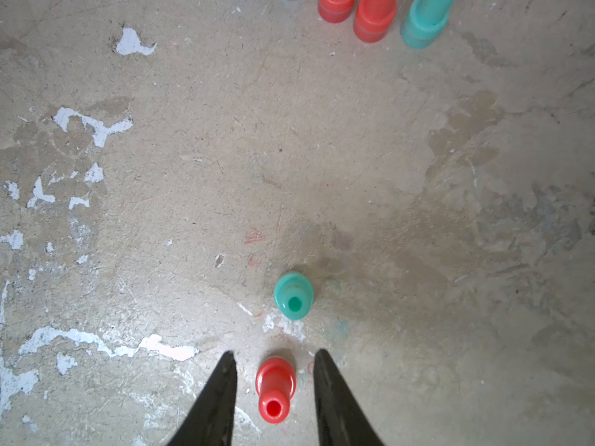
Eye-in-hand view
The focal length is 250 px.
For alignment with the teal cap located at 293,293, would you move the gripper left or right? -> right
How much further along its pointing direction must the tool tip go to reach the level of the teal cap located at 293,293? Report lengths in inches. Round it. -> ~2 inches
